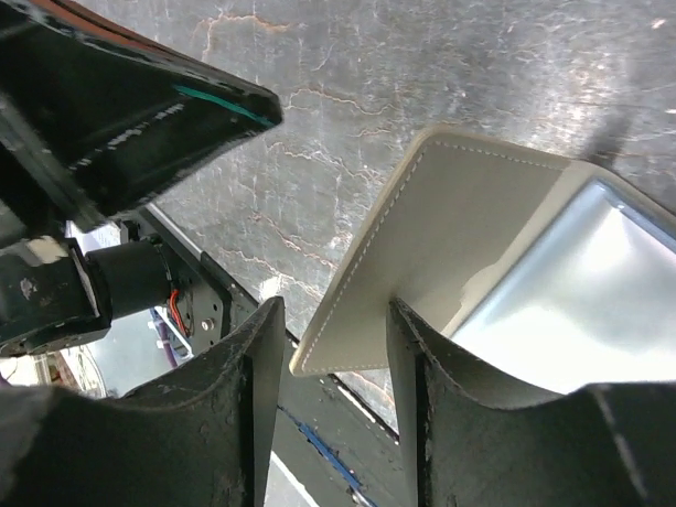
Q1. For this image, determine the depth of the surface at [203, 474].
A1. It's roughly 2.4 inches from the lens.

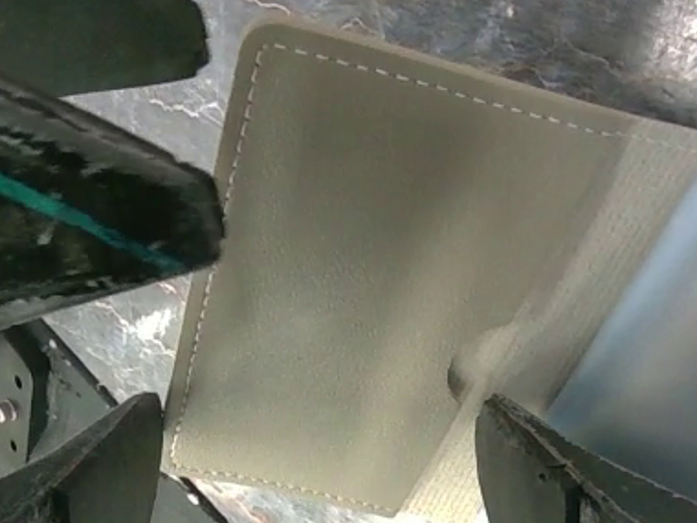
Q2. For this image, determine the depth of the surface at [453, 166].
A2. It's roughly 4.9 inches from the lens.

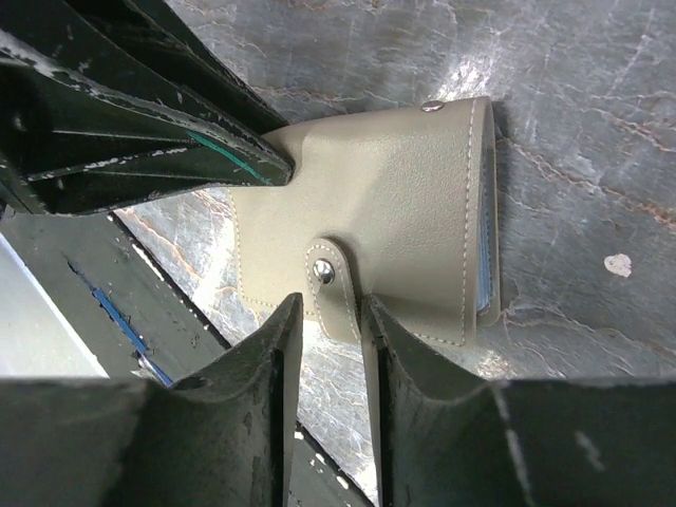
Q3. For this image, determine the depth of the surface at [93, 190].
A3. It's roughly 5.3 inches from the lens.

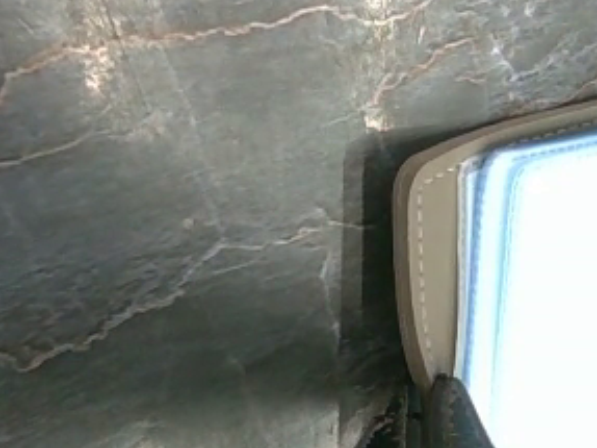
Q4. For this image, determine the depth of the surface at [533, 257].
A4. It's roughly 5.6 inches from the lens.

